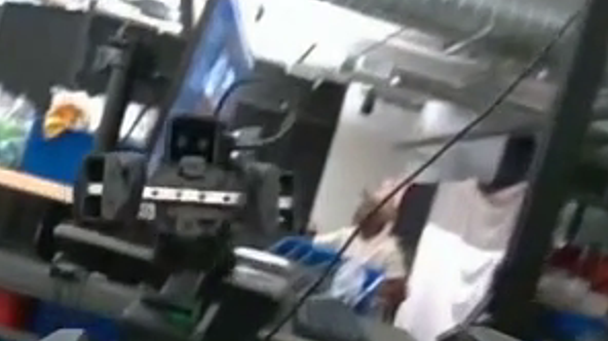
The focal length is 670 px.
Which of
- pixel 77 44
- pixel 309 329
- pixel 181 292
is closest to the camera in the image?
pixel 181 292

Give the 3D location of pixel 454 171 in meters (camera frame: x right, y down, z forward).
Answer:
(1.151, 0.027, 5.476)

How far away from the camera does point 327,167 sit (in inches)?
214.76

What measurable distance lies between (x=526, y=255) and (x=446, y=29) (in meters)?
4.10

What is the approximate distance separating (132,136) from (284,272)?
447mm

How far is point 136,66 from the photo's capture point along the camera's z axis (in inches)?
52.51

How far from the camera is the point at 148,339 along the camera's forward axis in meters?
0.68

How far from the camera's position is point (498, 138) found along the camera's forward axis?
5.53 metres

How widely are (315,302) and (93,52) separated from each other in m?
1.58

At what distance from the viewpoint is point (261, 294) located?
4.076ft

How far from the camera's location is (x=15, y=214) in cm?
257.5

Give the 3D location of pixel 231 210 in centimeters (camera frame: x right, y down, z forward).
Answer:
(-6.3, 3.5, 56.6)

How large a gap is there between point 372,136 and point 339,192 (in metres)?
0.51

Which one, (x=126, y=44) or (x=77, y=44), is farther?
(x=77, y=44)

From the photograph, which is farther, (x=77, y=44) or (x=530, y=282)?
(x=77, y=44)

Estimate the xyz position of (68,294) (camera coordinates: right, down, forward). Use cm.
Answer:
(-83.1, 43.6, 223.8)

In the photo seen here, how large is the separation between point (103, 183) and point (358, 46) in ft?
16.63

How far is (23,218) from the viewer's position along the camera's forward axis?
8.408 ft

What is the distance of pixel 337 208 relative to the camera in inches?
214.13

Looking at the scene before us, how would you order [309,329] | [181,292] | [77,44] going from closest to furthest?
[181,292]
[309,329]
[77,44]

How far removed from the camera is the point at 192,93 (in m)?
1.33

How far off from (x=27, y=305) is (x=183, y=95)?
139.7 centimetres
